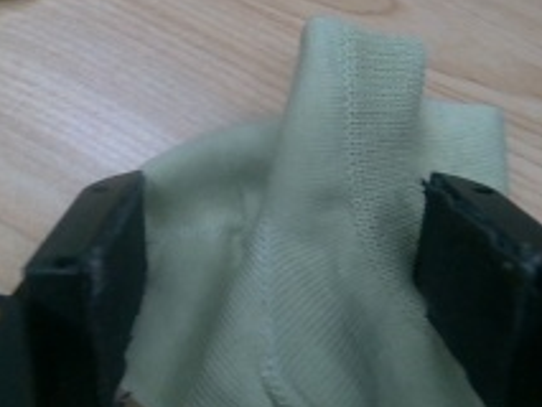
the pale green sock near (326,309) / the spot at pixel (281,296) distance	0.7 cm
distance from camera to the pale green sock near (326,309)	8.7 cm
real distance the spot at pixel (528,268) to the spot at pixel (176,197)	5.5 cm
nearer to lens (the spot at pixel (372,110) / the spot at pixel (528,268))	the spot at pixel (528,268)
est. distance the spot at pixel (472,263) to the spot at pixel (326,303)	2.2 cm
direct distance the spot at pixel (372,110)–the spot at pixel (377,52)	0.9 cm
